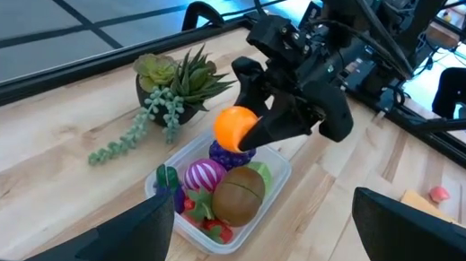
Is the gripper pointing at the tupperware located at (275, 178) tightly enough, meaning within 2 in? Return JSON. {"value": false}
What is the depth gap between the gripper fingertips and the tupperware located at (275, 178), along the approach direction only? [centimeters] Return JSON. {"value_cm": 26.4}
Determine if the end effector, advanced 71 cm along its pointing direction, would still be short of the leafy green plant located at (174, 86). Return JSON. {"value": false}
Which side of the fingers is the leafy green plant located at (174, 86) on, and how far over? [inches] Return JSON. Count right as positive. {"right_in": -3.6}
